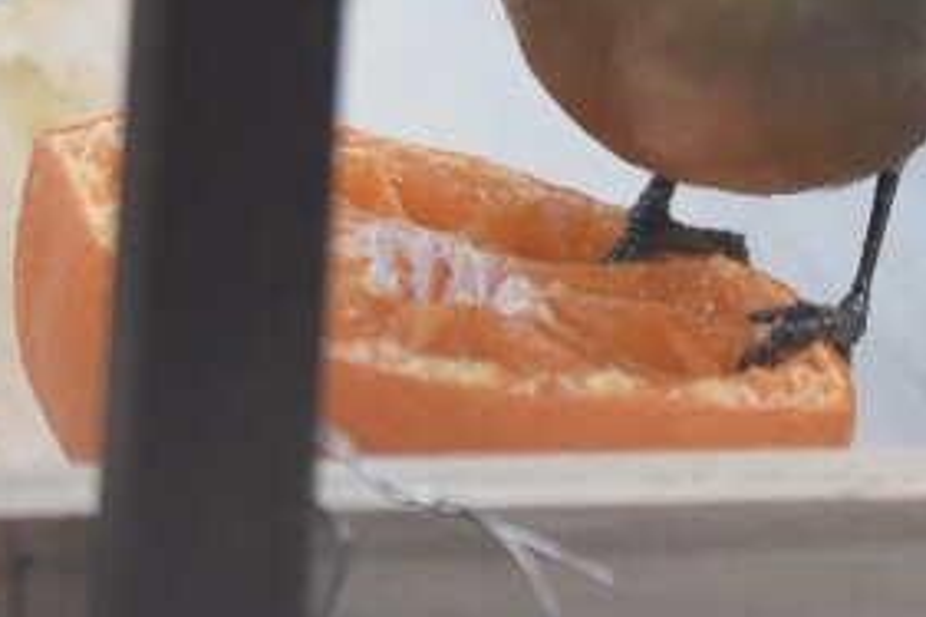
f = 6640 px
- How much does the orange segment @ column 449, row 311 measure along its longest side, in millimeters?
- 66 mm
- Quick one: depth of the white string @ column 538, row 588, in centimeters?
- 49.4 cm
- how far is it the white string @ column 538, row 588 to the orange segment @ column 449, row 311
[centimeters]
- 3.0 cm
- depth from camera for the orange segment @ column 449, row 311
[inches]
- 20.4 in
